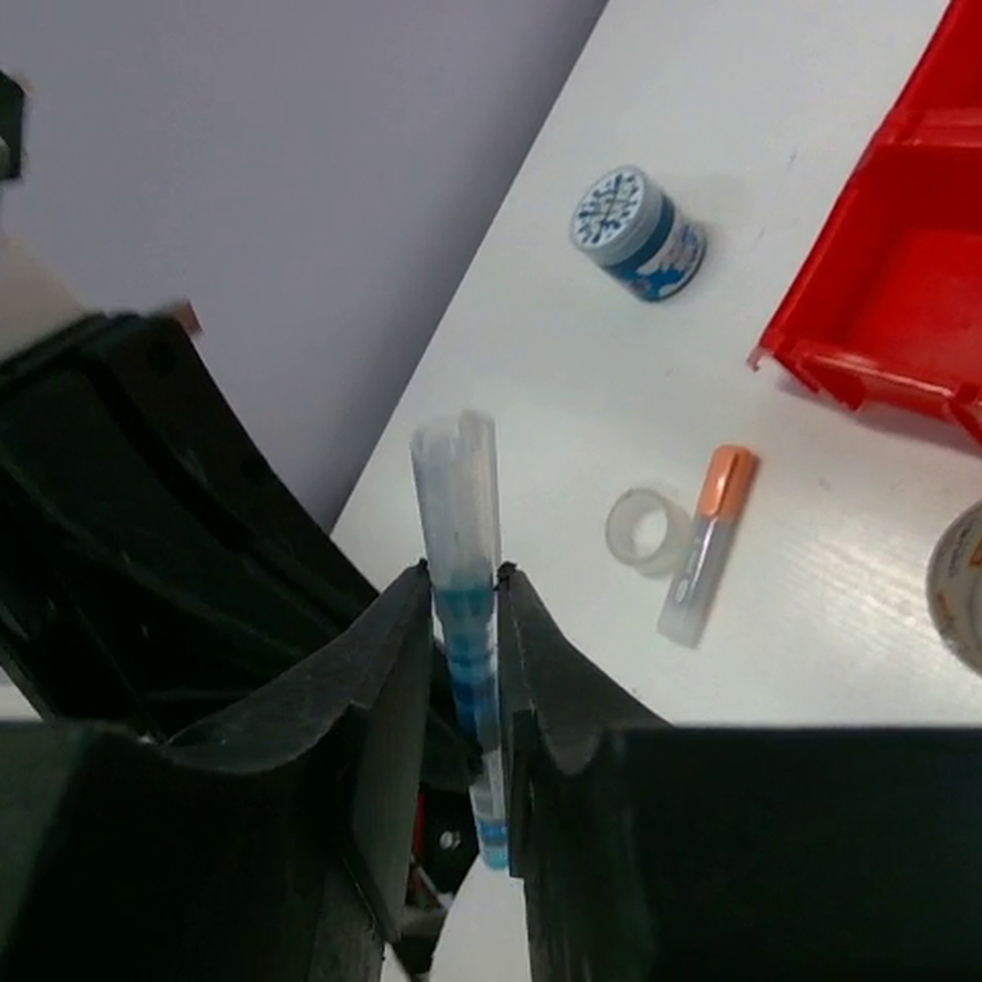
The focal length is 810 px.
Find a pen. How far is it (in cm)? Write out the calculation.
Pixel: (733, 465)
Edges: (675, 641), (739, 447)
Size in the image = sqrt((739 - 675)**2 + (641 - 447)**2) = 204 px
Actual size ~ 11.7 cm
Depth = focal length * actual size / size in the image = 810 * 11.7 / 204 = 46.5 cm
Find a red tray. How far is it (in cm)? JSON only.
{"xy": [960, 295], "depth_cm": 41.0}
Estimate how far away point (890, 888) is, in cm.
3.0
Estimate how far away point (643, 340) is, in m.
0.56
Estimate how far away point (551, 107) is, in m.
0.81
